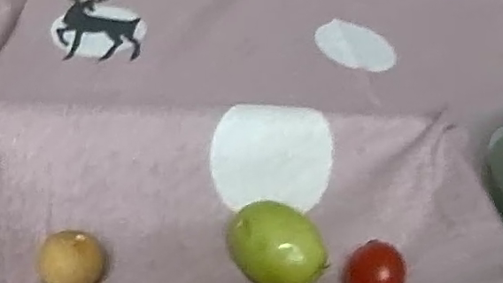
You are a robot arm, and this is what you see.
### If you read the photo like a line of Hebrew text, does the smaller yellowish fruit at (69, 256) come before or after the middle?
after

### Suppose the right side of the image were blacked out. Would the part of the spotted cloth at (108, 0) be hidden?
no

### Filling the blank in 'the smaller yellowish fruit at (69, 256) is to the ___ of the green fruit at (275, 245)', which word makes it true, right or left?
left

